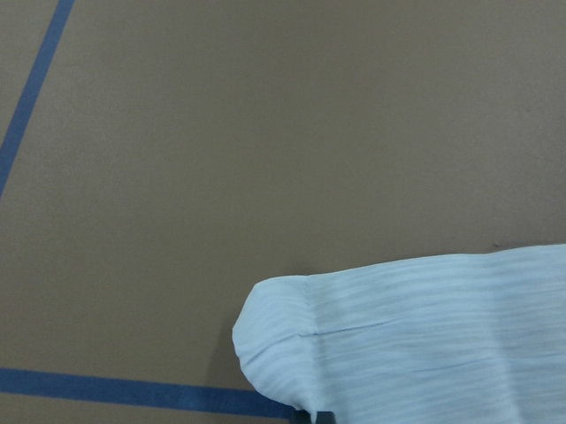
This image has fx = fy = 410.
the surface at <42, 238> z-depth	203 mm
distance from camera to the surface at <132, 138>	224 mm
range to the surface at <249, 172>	216 mm
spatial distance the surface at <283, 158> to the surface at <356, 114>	50 mm
